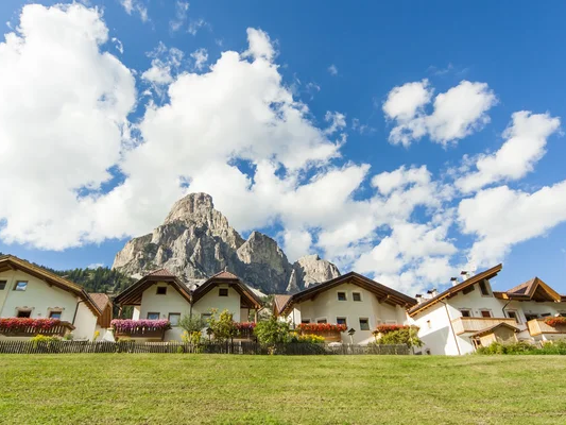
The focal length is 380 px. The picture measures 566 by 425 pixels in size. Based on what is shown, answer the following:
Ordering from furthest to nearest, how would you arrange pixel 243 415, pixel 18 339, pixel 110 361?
pixel 18 339 > pixel 110 361 > pixel 243 415

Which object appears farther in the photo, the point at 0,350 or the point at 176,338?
the point at 176,338

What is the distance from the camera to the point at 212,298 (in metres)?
30.7

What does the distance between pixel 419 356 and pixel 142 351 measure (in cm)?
1648

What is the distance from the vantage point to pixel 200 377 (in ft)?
53.5

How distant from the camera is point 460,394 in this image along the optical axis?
15302mm

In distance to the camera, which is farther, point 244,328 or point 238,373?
point 244,328

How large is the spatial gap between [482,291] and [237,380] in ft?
79.5

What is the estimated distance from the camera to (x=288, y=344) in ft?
78.2

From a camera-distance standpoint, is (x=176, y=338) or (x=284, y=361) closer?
(x=284, y=361)

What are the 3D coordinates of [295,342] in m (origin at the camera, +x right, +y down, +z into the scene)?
(0.80, 8.33, 24.19)

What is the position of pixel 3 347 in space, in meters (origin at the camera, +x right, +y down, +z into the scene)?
(-15.81, 7.69, 20.90)

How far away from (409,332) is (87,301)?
2443 centimetres

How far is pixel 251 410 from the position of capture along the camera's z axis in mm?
12417

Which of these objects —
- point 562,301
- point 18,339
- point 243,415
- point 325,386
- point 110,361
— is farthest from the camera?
point 562,301

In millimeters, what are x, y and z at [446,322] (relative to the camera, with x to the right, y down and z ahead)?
(12757, 8628, 30020)

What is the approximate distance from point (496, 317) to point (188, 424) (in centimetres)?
2767

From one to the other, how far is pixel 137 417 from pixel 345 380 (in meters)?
9.11

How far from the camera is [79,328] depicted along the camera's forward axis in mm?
30317

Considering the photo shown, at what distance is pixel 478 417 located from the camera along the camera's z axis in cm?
1274

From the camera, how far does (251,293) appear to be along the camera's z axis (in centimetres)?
3083

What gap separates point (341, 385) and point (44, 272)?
78.5 ft

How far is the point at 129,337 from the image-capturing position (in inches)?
1036
